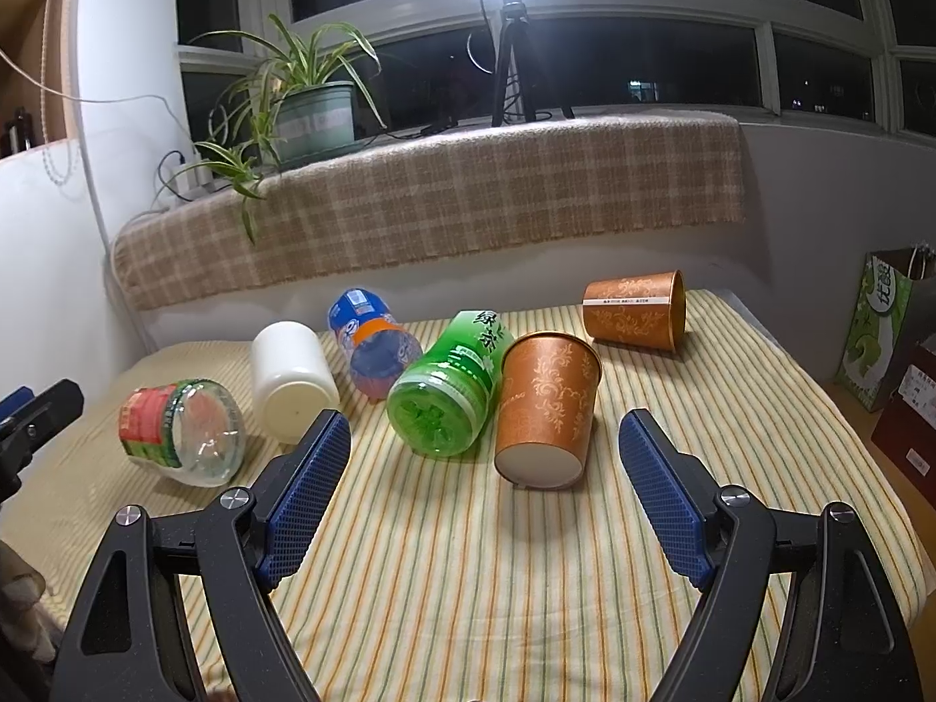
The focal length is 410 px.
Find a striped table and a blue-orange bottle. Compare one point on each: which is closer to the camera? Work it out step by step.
Striped table: pixel (465, 580), depth ~ 18.5 cm
Blue-orange bottle: pixel (373, 341), depth ~ 32.1 cm
Depths: 18.5 < 32.1
Closer to the camera: striped table
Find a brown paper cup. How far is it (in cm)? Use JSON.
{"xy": [547, 407], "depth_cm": 22.6}
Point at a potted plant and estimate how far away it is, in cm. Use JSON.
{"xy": [307, 114], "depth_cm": 50.8}
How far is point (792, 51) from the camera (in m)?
0.902
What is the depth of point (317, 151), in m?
0.534
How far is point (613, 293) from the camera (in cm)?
34.4
